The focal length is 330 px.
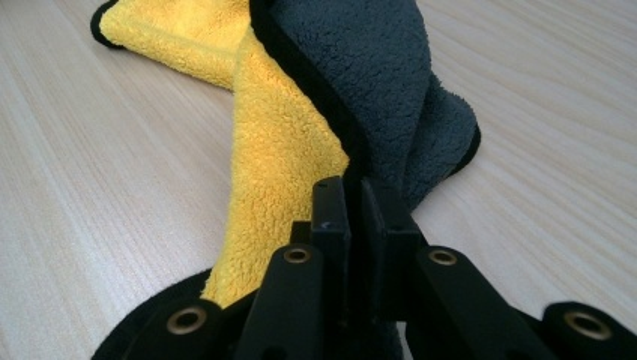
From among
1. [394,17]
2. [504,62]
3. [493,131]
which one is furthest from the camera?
[504,62]

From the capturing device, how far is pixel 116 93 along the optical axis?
0.168 meters

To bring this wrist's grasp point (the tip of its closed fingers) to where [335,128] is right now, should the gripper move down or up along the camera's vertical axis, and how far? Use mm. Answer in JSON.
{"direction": "up", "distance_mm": 27}

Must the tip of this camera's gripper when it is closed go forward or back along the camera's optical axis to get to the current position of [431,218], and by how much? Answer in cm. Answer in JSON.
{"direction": "forward", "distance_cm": 2.5}

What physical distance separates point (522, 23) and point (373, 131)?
15.8 centimetres

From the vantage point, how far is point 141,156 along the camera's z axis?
0.495ft

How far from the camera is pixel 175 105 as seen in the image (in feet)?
0.543

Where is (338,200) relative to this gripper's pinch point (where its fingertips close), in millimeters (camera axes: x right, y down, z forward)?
(-3, -3, -26)

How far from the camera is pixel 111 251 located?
0.130 metres

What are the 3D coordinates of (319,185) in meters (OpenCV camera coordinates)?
(0.001, 0.001, 0.095)

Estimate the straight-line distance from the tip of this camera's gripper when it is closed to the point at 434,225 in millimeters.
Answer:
47

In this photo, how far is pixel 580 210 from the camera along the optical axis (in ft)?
0.462

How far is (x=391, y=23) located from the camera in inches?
5.34

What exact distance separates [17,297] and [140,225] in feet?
0.157

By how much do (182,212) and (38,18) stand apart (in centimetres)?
16.7

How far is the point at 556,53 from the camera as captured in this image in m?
0.188

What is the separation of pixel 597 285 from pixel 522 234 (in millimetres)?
31

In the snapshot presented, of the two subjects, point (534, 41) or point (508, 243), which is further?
point (534, 41)

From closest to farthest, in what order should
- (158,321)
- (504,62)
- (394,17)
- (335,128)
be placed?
(158,321), (335,128), (394,17), (504,62)

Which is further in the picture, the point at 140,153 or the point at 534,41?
the point at 534,41

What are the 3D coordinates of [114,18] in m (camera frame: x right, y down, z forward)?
(-0.108, -0.087, 0.173)

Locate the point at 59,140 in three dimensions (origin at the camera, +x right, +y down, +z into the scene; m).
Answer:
(-0.123, -0.019, 0.154)

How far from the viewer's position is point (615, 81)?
0.583ft

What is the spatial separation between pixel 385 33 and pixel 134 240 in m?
0.132

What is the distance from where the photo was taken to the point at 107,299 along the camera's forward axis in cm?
12.1

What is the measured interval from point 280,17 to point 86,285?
0.135 m

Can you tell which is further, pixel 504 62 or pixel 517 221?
pixel 504 62
